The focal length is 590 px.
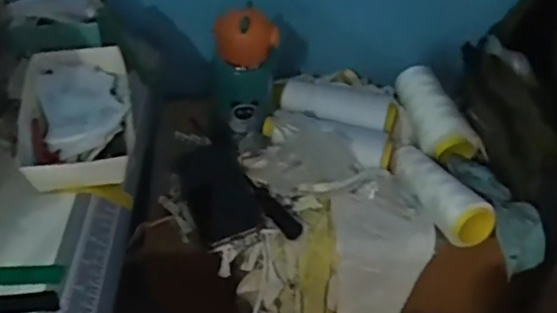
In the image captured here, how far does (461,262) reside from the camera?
0.733 meters

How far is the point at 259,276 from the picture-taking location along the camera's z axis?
69.5 centimetres

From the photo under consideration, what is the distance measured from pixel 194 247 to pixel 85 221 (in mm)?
243

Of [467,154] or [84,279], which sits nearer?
[84,279]

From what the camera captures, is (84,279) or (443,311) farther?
(443,311)

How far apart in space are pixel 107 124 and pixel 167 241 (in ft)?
0.744

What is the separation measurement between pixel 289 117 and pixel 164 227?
260 millimetres

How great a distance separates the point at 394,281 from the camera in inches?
29.41

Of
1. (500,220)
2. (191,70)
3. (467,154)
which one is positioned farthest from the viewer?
(191,70)

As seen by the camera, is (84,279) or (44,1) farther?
(44,1)

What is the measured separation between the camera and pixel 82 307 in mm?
425

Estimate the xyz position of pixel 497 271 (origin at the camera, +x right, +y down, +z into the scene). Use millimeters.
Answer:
(279, 146, 751)

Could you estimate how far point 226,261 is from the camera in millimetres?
696

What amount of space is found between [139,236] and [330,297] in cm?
26.2

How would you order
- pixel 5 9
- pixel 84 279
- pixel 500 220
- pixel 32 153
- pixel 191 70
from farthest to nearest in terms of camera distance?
pixel 191 70, pixel 500 220, pixel 5 9, pixel 32 153, pixel 84 279

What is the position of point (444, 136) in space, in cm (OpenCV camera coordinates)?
(23.4, -2.8, 82.5)

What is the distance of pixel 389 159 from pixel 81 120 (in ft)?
1.408

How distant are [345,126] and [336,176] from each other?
0.303 ft

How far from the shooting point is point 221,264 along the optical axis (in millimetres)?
698

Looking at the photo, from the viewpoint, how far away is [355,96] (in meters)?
0.930

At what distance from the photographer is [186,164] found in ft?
2.623

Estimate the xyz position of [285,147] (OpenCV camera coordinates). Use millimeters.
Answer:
(9, -12, 783)

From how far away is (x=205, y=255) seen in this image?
71.5 centimetres
